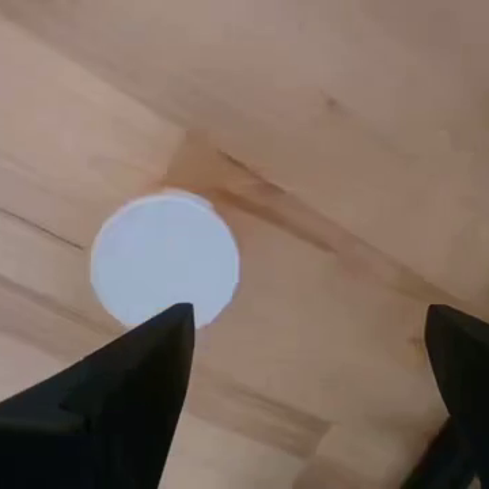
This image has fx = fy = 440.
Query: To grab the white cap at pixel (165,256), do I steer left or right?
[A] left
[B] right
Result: [A]
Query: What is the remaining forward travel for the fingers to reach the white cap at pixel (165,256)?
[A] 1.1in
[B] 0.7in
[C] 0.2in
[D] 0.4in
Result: [A]
